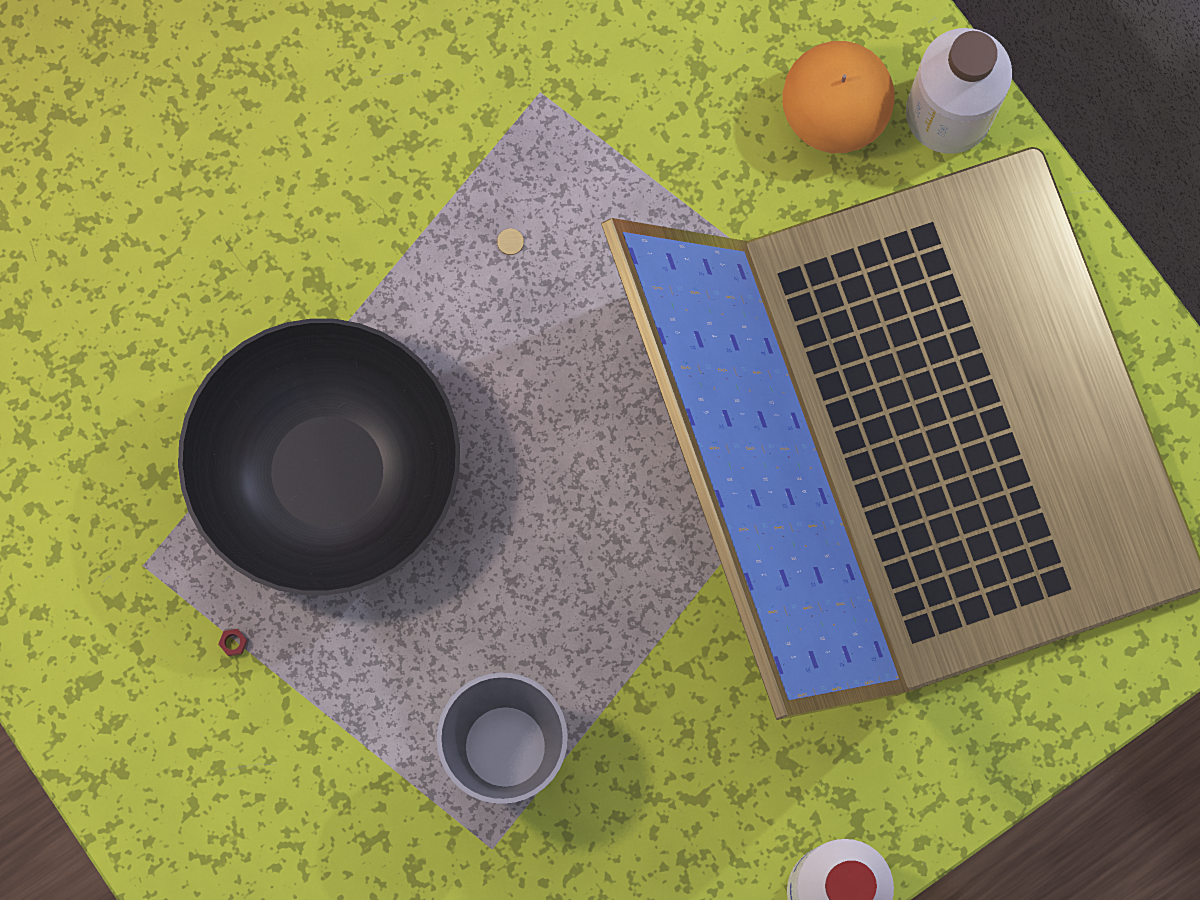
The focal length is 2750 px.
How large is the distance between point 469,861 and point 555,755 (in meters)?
0.10

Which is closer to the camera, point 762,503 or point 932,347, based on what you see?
point 762,503

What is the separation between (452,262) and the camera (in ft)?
6.08

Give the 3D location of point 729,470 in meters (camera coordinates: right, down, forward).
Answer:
(0.079, 0.013, 1.678)

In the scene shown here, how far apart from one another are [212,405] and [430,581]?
0.18 meters

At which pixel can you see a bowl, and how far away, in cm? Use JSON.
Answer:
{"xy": [319, 456], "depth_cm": 182.5}

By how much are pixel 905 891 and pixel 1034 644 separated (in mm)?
181

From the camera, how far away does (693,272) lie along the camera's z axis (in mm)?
1748

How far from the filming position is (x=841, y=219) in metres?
1.85

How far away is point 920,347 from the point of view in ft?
6.01

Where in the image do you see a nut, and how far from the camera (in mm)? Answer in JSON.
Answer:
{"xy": [226, 636], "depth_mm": 1798}

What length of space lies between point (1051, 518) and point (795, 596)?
219 mm

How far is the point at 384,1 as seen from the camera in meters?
1.89

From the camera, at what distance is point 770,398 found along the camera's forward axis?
177.7 cm

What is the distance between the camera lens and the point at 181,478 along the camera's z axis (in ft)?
5.79

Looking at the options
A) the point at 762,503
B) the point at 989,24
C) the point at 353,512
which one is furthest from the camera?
the point at 989,24

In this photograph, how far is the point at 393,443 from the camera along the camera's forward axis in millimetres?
1824

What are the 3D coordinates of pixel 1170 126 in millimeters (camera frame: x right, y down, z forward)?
(437, -248, 2109)

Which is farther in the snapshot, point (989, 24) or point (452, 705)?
point (989, 24)
